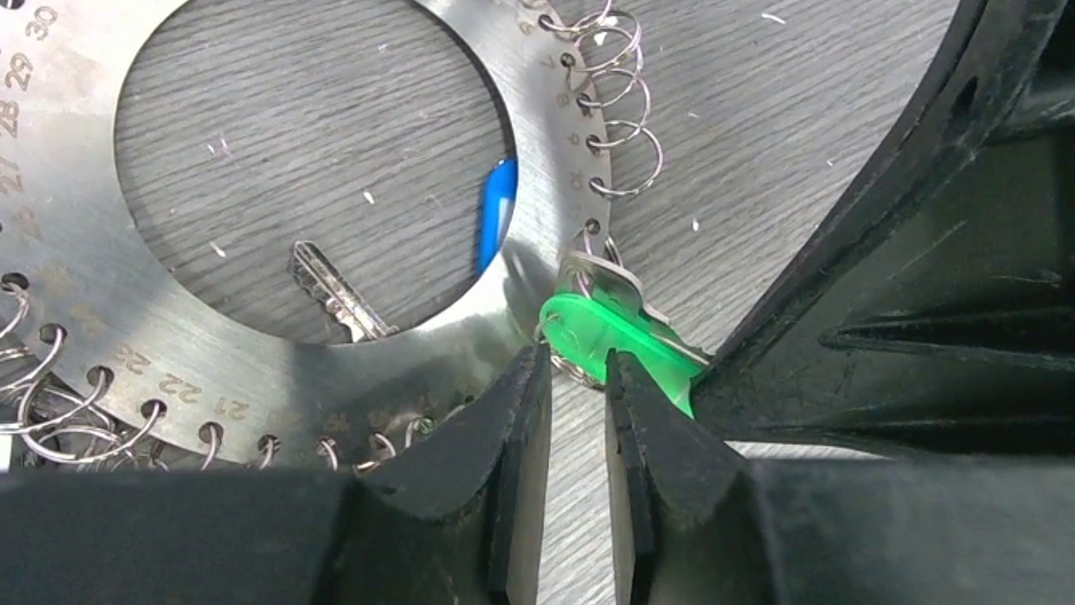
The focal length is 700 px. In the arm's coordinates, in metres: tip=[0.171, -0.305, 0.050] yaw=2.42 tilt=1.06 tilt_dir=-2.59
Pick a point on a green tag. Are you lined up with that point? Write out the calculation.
Green tag: at (584, 328)
Spot straight below the gripper: (568, 366)
Error right in the image ≈ 0.001 m
Error up in the image ≈ 0.008 m
Image right, in the arm's axes = (cos(yaw), sin(yaw)) = (cos(2.42), sin(2.42)) = (-0.751, 0.661)
Image up, in the arm's axes = (-sin(yaw), cos(yaw)) = (-0.661, -0.751)
Move = error right * image right + error up * image up = 0.001 * (-0.751, 0.661) + 0.008 * (-0.661, -0.751) = (-0.006, -0.005) m
Goal = tip + move = (0.171, -0.305) + (-0.006, -0.005) = (0.165, -0.310) m
Length of the move = sqrt((-0.006)^2 + (-0.005)^2) = 0.008 m
Lined up (within 0.02 m)? 0.008 < 0.02, so yes
